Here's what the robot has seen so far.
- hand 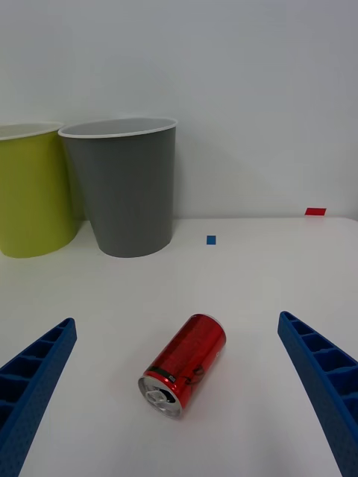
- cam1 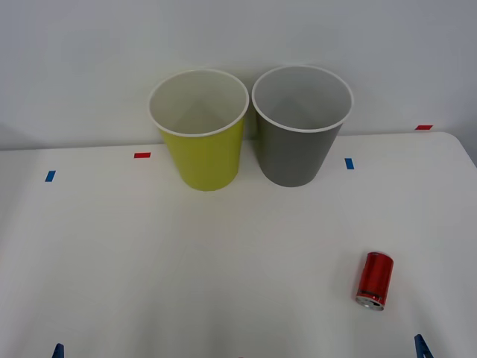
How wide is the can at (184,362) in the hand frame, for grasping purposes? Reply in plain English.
Somewhere near 4.9 centimetres.
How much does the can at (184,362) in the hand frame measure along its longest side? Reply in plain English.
Around 11.3 centimetres long.
